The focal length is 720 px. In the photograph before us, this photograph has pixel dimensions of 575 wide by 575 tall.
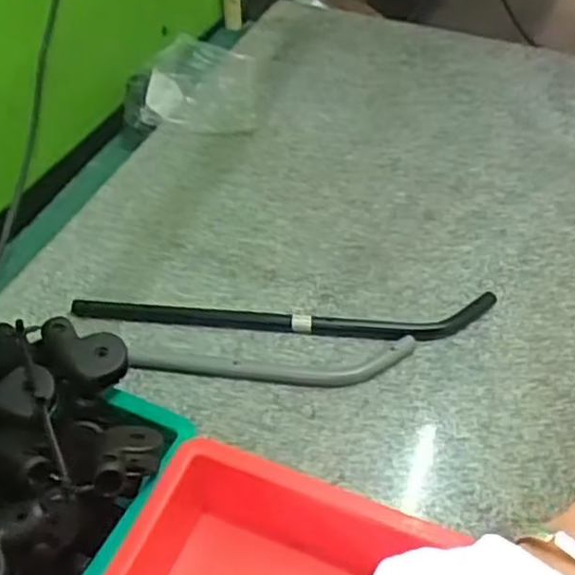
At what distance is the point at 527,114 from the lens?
0.949 metres

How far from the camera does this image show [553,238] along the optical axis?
2.602 ft

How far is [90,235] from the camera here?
820 millimetres

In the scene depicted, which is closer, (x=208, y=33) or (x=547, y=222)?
(x=547, y=222)

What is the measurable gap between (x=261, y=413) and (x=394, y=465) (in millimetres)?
129

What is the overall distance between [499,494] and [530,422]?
0.079 meters

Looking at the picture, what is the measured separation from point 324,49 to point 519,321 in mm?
558

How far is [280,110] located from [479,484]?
1.918 ft

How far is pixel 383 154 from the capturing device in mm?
932

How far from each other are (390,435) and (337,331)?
4.84 inches

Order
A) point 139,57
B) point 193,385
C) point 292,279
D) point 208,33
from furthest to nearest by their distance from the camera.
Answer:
point 208,33, point 139,57, point 292,279, point 193,385

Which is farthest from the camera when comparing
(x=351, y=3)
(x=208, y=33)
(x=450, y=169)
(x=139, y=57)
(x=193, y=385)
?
(x=351, y=3)

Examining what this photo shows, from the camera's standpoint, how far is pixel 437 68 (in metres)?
1.048

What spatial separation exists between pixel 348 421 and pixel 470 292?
0.206 m

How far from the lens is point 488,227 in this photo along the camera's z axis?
813 mm

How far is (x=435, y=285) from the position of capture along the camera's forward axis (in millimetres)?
755

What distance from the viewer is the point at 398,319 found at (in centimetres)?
71.7

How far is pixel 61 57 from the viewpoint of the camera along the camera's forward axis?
38.51 inches

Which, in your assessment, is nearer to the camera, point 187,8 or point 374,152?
point 374,152

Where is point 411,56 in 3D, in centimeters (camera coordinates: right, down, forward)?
(18.4, -34.4, 107.6)

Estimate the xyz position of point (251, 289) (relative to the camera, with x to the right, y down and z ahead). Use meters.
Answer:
(-0.038, 0.003, 0.766)

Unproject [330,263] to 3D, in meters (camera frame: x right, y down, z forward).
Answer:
(0.047, -0.026, 0.788)
